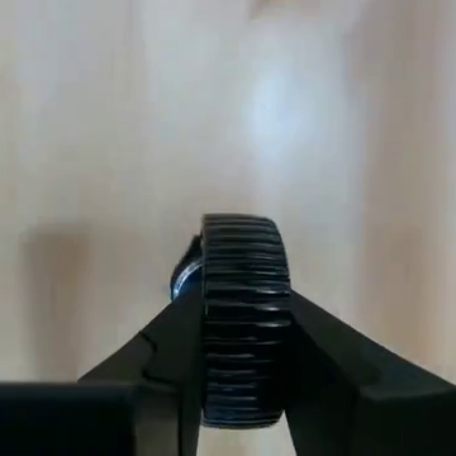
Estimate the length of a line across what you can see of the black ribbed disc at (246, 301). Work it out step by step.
True span ≈ 5.0 cm
Opposite edges: (246, 214), (248, 426)
Apparent span = √((248 - 246)² + (426 - 214)²) = 212 px
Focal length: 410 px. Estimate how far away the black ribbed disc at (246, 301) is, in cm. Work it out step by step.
Distance = focal length × true span / apparent span = 410 × 5.0 / 212 = 9.7 cm
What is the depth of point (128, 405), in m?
0.035
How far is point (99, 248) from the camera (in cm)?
15.5
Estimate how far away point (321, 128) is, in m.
0.160
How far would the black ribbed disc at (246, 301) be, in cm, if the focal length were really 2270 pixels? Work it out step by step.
Distance = focal length × true span / apparent span = 2270 × 5.0 / 212 = 53.5 cm
